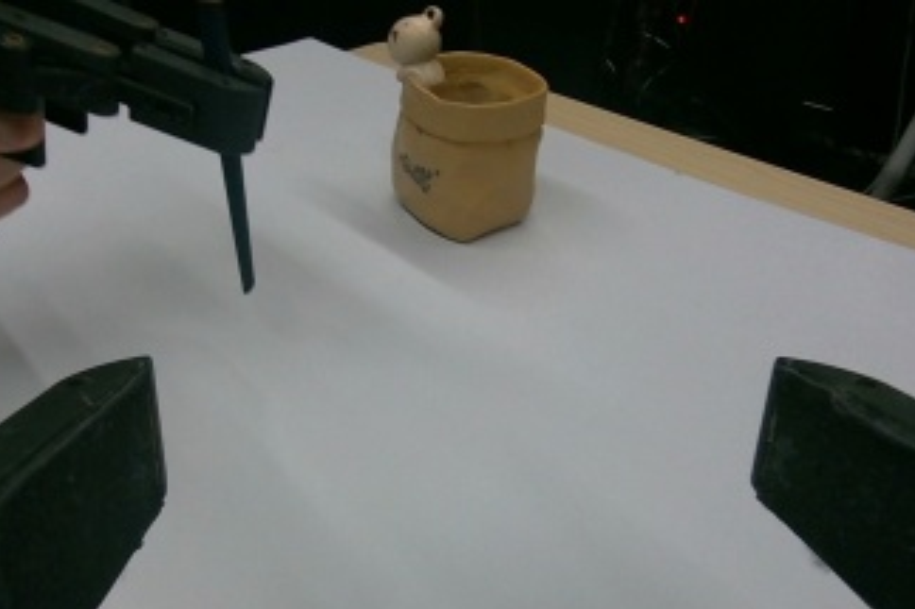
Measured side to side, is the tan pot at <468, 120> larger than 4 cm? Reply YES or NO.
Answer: YES
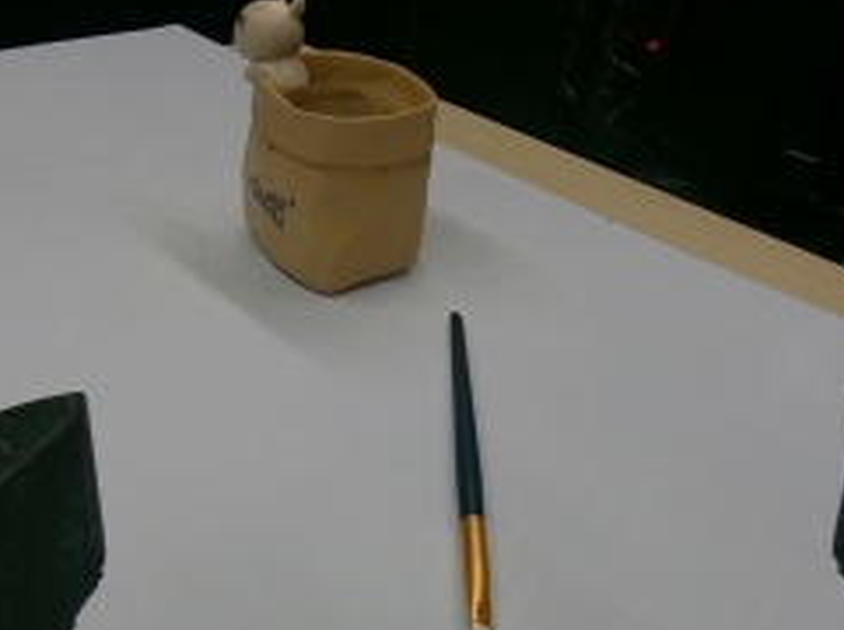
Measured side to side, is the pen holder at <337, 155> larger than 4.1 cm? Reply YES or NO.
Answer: YES
